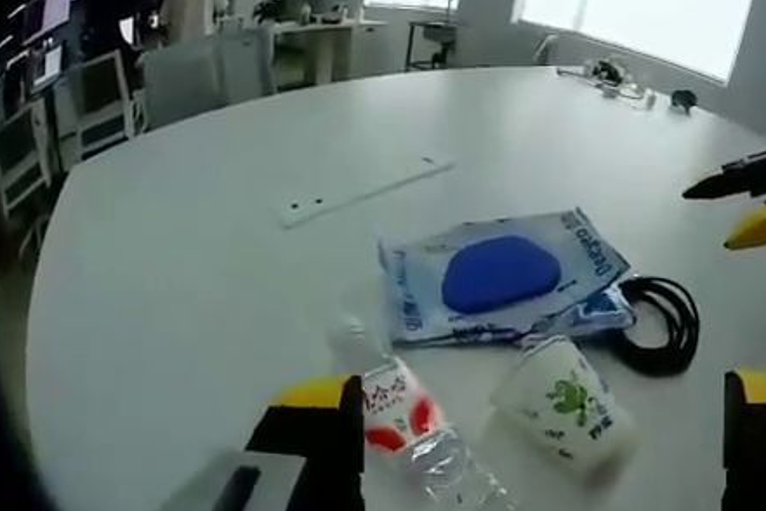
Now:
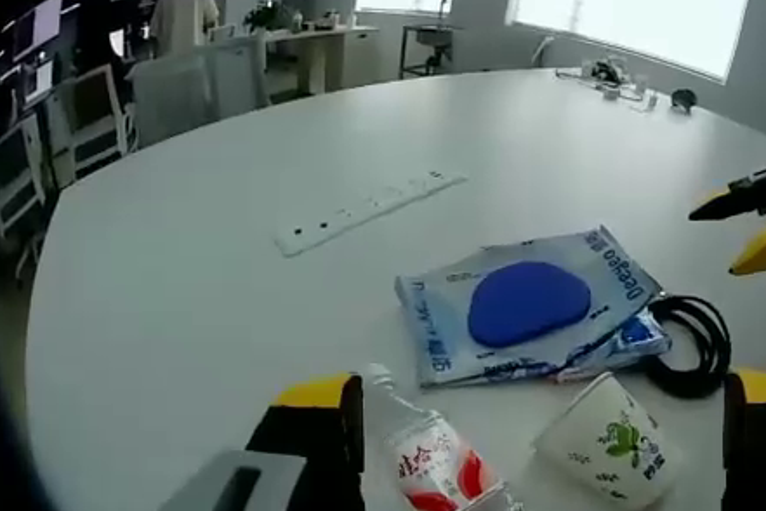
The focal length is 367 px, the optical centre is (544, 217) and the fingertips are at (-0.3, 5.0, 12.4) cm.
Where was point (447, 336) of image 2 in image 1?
[422, 300]
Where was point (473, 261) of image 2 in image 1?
[452, 235]
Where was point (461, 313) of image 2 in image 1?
[436, 280]
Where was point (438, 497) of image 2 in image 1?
[389, 433]
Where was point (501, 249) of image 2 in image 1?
[479, 225]
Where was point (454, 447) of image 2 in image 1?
[409, 388]
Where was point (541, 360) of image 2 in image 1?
[507, 326]
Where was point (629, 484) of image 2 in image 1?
[575, 442]
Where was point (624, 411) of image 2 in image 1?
[574, 370]
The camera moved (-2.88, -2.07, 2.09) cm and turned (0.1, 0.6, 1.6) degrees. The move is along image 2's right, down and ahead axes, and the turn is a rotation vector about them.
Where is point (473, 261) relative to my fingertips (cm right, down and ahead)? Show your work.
In image 1: (452, 235)
Lens distortion: small
With the camera's turn undone = (452, 235) rotated by (-0.1, -0.6, -1.6) degrees = (448, 238)
Shift in x = 448 - 473 = -25 px
Pixels from centre = 448 - 544 = -96 px
Depth = (focal length * move right - pixels from centre * move ahead) / shift = (367 * (-2.88) - (-96) * 2.09) / (-25) = (-1056.96 - (-200.64)) / (-25) = -856.32 / (-25) = 34.3 cm
Right of the camera: about -6.8 cm
Down from the camera: about 4.2 cm
From the fingertips = (right, down, depth) - fingertips = (-6.8, 4.2, 34.3) - (-0.3, 5.0, 12.4) = (-6.5, -0.8, 21.9) cm
Between the fingers? no
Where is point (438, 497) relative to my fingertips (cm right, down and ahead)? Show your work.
In image 1: (389, 433)
Lens distortion: too large to triangulate
Depth by eye: about 13.6 cm
Right of the camera: about -5.2 cm
Down from the camera: about 13.8 cm
From the fingertips = (right, down, depth) - fingertips = (-5.2, 13.8, 13.6) - (-0.3, 5.0, 12.4) = (-4.9, 8.8, 1.2) cm
Between the fingers? no
